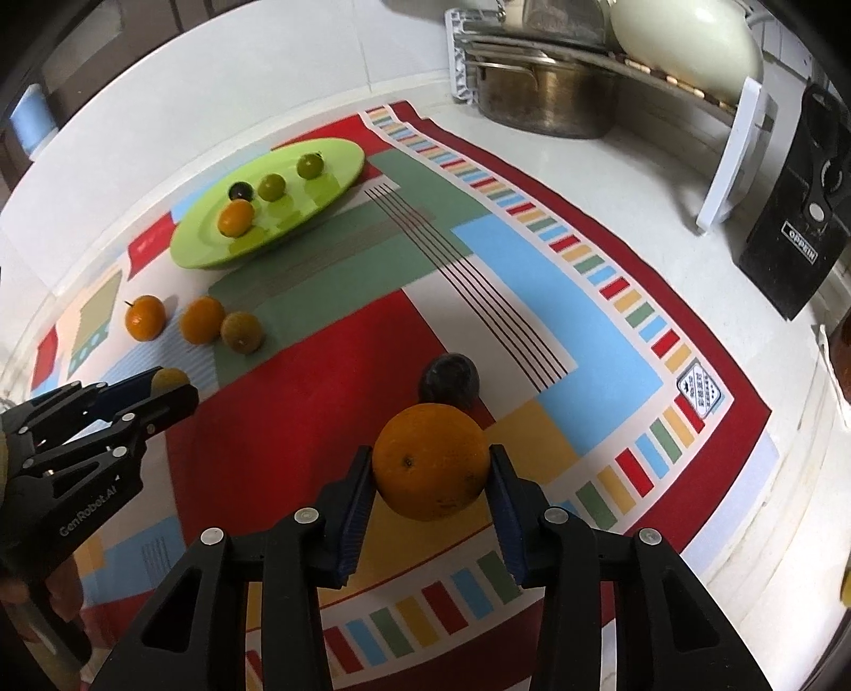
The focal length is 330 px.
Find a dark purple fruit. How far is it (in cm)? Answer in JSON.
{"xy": [450, 377], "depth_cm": 13.7}
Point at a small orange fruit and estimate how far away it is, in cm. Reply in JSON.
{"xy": [238, 217], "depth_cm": 22.5}
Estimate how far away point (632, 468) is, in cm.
13.0
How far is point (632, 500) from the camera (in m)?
0.123
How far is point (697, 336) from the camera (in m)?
0.161
